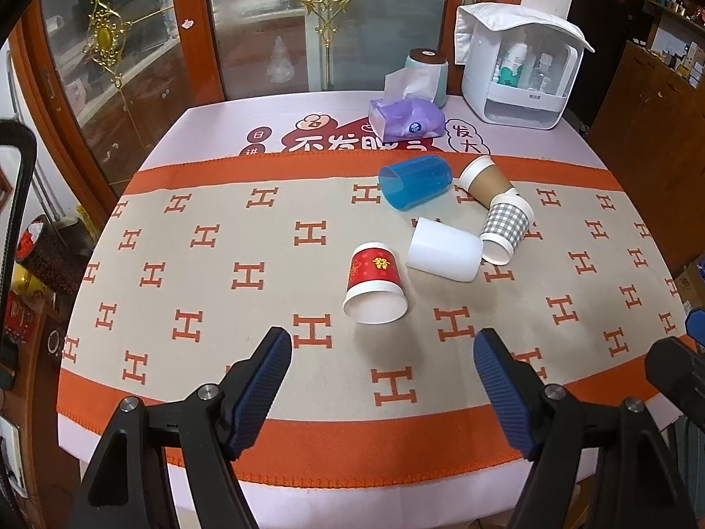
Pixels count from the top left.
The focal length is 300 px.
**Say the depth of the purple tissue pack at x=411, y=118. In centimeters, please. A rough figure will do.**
56 centimeters.

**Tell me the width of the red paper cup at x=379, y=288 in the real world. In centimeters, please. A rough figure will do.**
6 centimeters.

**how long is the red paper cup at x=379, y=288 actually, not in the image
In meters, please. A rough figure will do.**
0.10 meters.

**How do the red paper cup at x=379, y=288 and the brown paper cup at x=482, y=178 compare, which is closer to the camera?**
The red paper cup.

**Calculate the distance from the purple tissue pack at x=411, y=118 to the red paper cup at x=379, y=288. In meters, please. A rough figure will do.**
0.40 meters.

